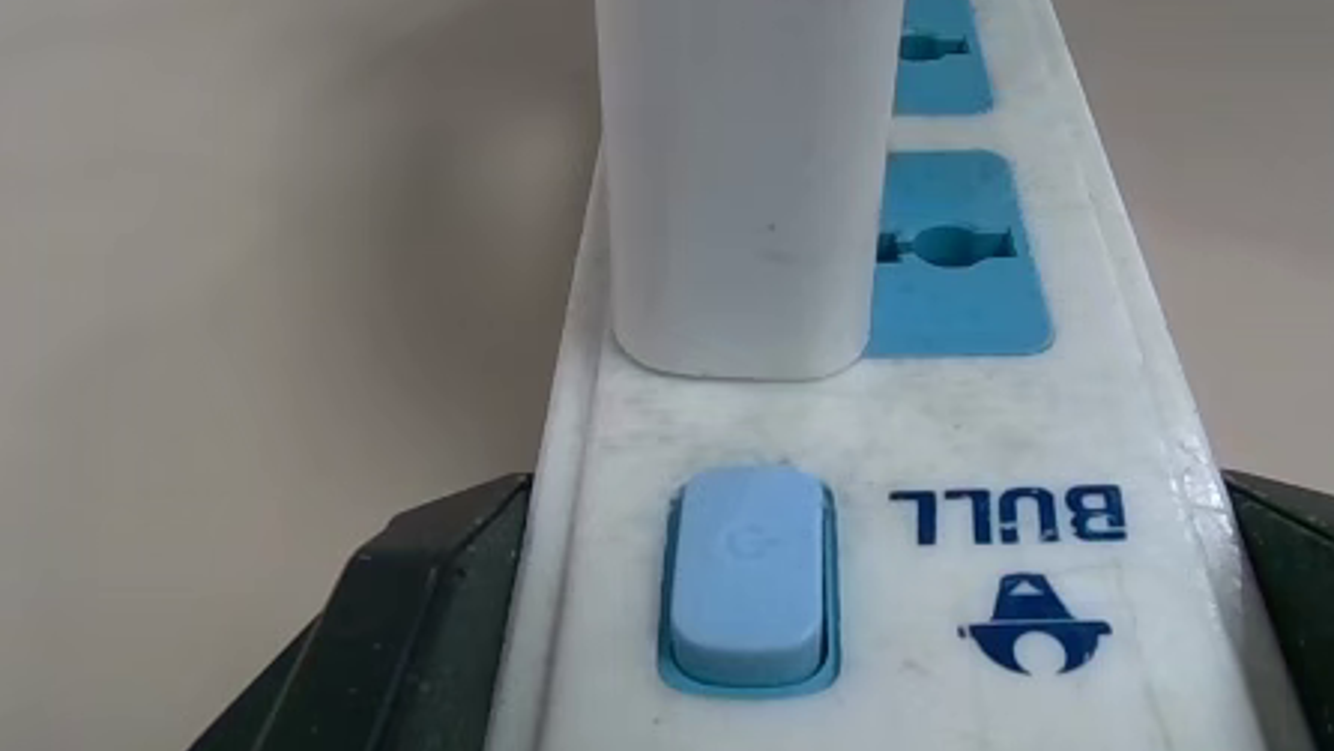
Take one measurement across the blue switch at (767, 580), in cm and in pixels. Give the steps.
True span ≈ 1.3 cm
Edge pixels: (662, 580), (835, 580)
Span in pixels = 835 − 662 = 173 px
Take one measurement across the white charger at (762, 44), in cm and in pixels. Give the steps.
True span ≈ 2.1 cm
Edge pixels: (599, 44), (898, 44)
Span in pixels = 898 − 599 = 299 px
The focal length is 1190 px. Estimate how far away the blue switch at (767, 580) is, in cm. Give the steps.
Distance from the camera = focal length × true span / span in pixels = 1190 × 1.3 / 173 = 8.9 cm
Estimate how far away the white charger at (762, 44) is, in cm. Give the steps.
Distance from the camera = focal length × true span / span in pixels = 1190 × 2.1 / 299 = 8.4 cm
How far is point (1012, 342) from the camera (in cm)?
10.8
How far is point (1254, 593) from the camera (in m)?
0.088
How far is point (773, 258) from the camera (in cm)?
9.5
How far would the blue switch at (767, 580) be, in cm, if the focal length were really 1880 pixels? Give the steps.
Distance from the camera = focal length × true span / span in pixels = 1880 × 1.3 / 173 = 14.1 cm
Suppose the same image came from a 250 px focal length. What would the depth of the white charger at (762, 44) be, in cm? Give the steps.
Distance from the camera = focal length × true span / span in pixels = 250 × 2.1 / 299 = 1.8 cm
